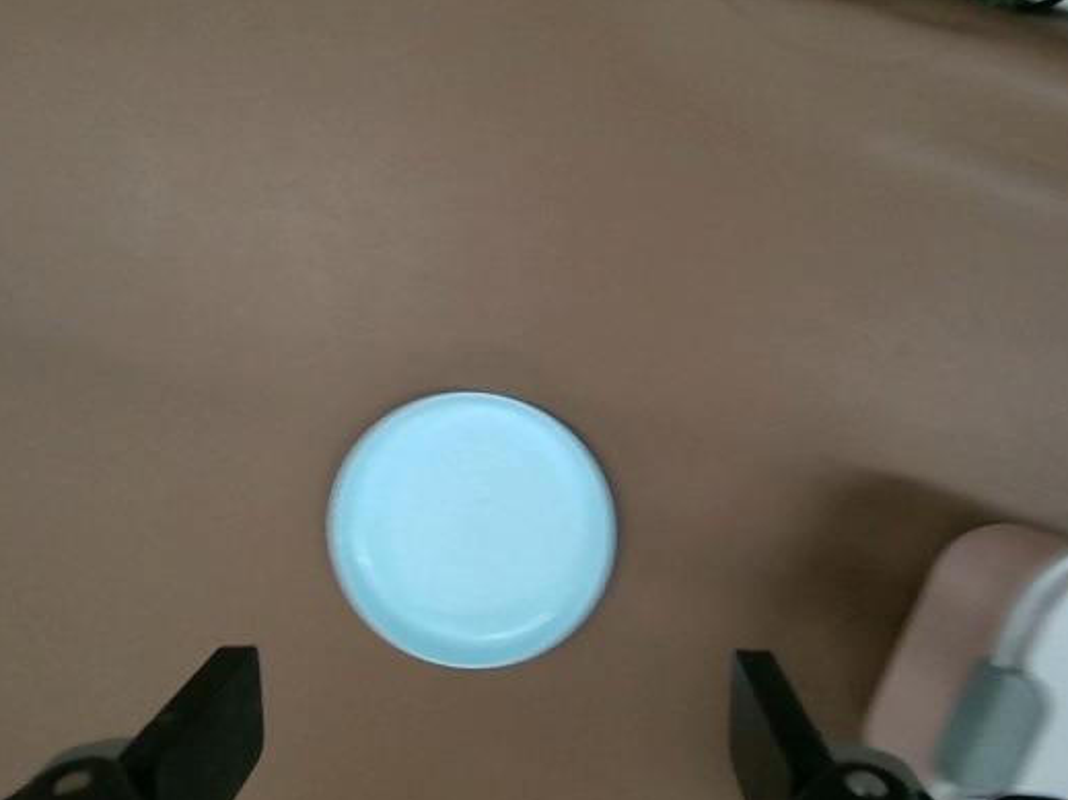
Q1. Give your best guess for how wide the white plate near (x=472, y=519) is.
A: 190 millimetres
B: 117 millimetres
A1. A

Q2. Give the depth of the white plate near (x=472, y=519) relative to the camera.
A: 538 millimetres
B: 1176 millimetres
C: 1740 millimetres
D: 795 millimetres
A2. A

